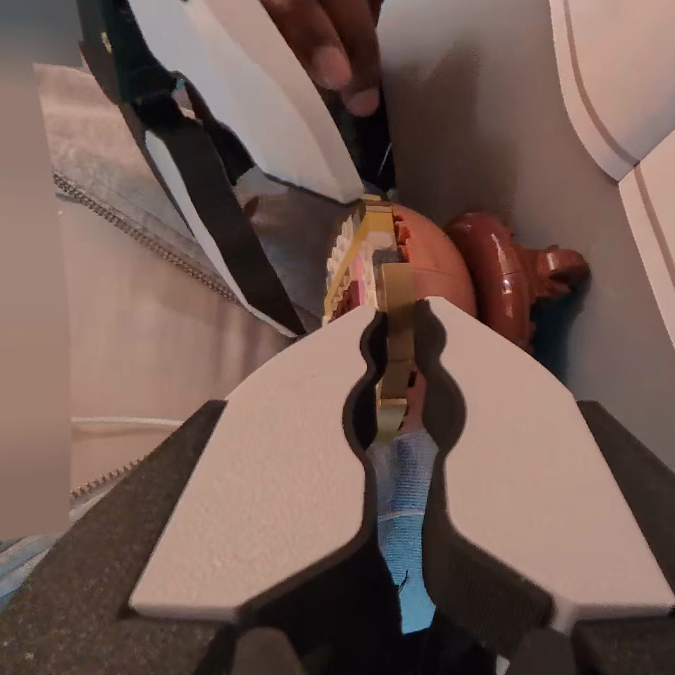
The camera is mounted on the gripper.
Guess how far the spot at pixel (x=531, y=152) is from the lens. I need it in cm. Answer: 18.5 centimeters
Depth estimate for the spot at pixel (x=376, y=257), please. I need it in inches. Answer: 6.0 inches
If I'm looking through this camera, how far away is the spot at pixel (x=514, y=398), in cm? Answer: 9.1 centimeters
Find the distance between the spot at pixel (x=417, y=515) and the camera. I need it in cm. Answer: 24.6 centimeters
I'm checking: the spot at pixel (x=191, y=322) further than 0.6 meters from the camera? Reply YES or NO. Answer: NO
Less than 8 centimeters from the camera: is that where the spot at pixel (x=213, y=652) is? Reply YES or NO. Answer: YES
